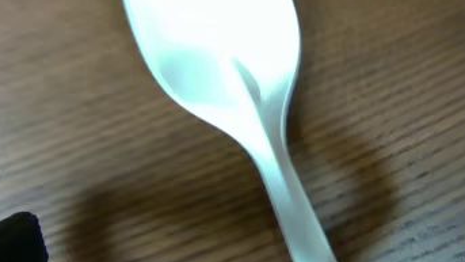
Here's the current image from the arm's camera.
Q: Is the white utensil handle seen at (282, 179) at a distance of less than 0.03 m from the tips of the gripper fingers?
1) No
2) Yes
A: 2
